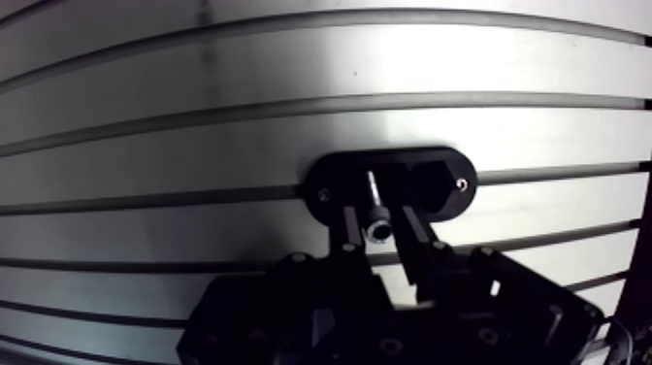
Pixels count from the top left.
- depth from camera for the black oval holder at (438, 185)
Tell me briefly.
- The black oval holder at (438, 185) appears at a camera distance of 7.9 in.
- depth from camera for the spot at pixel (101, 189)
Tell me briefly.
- The spot at pixel (101, 189) appears at a camera distance of 8.9 in.
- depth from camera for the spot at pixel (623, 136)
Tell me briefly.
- The spot at pixel (623, 136) appears at a camera distance of 8.0 in.
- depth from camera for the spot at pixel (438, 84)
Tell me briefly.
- The spot at pixel (438, 84) appears at a camera distance of 7.9 in.
